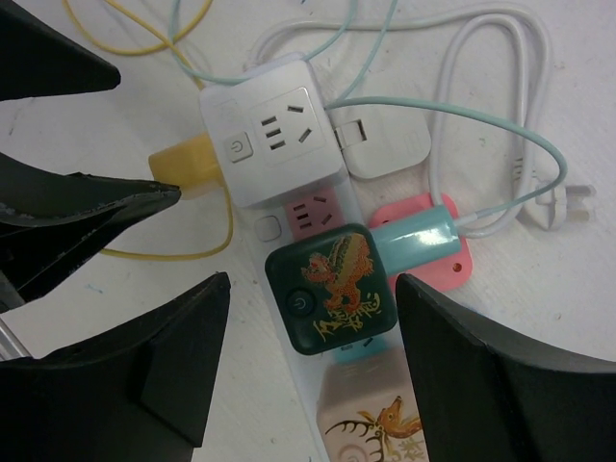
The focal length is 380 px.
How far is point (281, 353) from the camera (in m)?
0.284
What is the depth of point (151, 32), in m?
0.281
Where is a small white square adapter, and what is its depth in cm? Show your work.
Position in the image: (268, 125)
Endpoints: (216, 154), (326, 114)
Size in pixels = sqrt((326 - 216)^2 + (154 - 114)^2) = 117 px
Real size ≈ 5.9 cm
Depth = focal length * real size / size in pixels = 380 * 5.9 / 117 = 19.2 cm
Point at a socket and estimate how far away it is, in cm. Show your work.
Position in the image: (315, 214)
Endpoints: (289, 222), (338, 204)
Size in pixels = sqrt((338 - 289)^2 + (222 - 204)^2) = 52 px
Real size ≈ 3.5 cm
Depth = focal length * real size / size in pixels = 380 * 3.5 / 52 = 25.6 cm
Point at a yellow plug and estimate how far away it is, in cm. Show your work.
Position in the image: (187, 166)
Endpoints: (176, 144), (197, 196)
Size in pixels = sqrt((197 - 176)^2 + (196 - 144)^2) = 56 px
Real size ≈ 3.3 cm
Depth = focal length * real size / size in pixels = 380 * 3.3 / 56 = 22.4 cm
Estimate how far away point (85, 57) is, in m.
0.176
